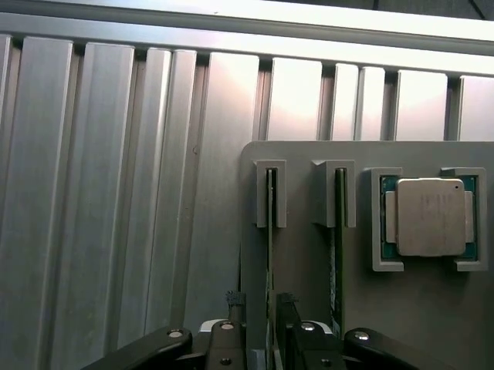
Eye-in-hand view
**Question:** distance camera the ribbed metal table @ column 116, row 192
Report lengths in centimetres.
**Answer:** ~18.5 centimetres

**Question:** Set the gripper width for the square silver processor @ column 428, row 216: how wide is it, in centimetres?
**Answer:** ~3.8 centimetres

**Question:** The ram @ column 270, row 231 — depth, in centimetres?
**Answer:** ~15.7 centimetres

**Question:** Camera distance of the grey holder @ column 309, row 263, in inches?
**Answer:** ~7.0 inches

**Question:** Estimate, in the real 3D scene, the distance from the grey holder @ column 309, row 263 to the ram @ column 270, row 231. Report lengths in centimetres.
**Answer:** ~3.9 centimetres

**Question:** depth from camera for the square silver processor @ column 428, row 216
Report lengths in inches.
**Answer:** ~6.5 inches

